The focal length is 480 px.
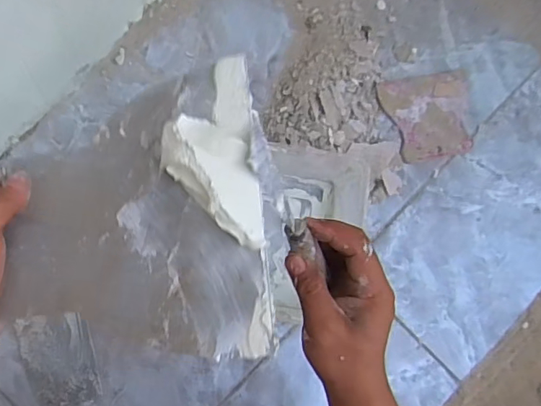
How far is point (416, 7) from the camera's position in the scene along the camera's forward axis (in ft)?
2.38

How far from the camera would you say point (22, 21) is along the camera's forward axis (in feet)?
1.38

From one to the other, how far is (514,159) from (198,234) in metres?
0.55

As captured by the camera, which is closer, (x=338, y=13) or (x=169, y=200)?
(x=169, y=200)

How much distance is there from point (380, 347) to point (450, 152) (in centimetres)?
38.5

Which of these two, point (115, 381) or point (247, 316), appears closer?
point (247, 316)

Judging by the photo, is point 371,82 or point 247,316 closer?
point 247,316

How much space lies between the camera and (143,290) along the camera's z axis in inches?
11.44

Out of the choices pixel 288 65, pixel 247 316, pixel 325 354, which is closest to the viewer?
pixel 247 316

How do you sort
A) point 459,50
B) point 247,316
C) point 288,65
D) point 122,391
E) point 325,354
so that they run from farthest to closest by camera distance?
point 459,50, point 288,65, point 122,391, point 325,354, point 247,316

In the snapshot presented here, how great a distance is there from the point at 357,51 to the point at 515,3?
0.25m

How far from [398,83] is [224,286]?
493 mm

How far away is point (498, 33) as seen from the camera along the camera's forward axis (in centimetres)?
74.9

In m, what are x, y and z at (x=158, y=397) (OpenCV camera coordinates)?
(-0.134, 0.233, 0.539)

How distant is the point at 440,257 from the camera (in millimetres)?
667

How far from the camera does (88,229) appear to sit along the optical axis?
1.013ft

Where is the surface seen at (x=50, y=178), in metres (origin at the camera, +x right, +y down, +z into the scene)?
(-0.157, -0.017, 0.324)

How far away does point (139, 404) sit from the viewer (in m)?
0.53

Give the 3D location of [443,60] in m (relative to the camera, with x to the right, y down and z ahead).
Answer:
(0.217, -0.181, 0.718)

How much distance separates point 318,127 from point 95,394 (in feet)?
1.38

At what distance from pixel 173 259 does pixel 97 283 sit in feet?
0.18

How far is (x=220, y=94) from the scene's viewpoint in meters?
0.32

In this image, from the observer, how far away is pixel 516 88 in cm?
74.1
